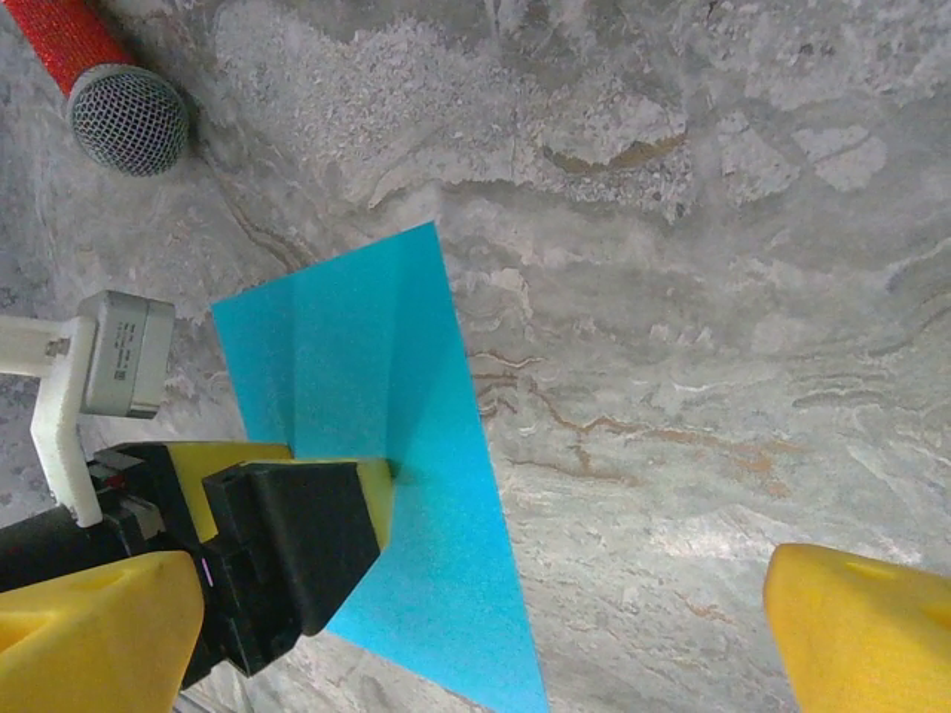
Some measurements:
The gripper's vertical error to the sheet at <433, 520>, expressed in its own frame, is 8.9 centimeters down.
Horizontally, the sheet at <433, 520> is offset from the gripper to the left.
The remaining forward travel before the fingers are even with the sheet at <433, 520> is 11.6 centimeters.
